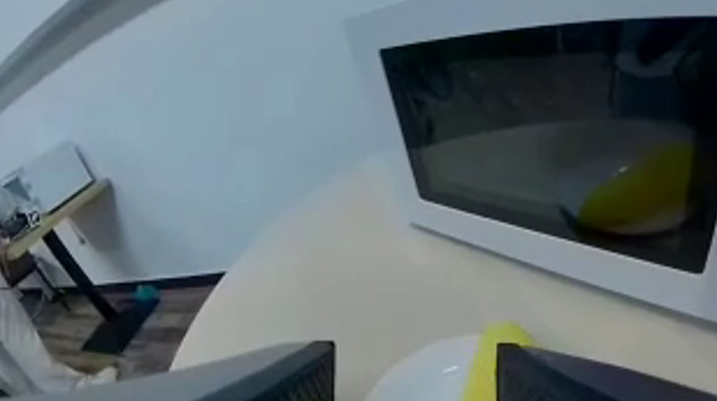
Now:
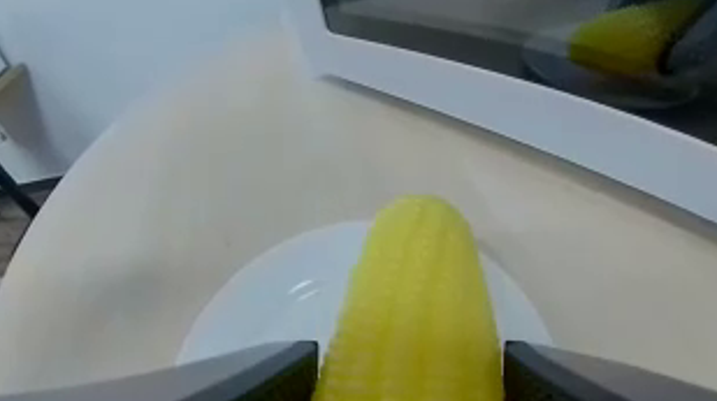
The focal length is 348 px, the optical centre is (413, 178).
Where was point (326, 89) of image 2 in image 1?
[417, 236]
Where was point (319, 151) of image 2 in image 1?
[422, 287]
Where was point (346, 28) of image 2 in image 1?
[435, 199]
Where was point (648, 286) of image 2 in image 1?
[652, 362]
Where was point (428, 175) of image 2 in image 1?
[502, 301]
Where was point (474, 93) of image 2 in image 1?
[528, 245]
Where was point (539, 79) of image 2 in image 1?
[569, 237]
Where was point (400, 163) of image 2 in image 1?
[482, 294]
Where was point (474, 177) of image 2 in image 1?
[533, 300]
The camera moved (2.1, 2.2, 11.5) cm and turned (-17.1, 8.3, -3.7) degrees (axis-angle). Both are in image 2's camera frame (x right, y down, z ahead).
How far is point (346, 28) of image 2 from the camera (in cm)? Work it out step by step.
Same point in image 1: (435, 199)
Lens distortion: too large to triangulate
Estimated depth ≈ 23.8 cm
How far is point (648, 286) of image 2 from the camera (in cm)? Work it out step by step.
Same point in image 1: (652, 362)
Lens distortion: too large to triangulate
Estimated depth ≈ 14.1 cm
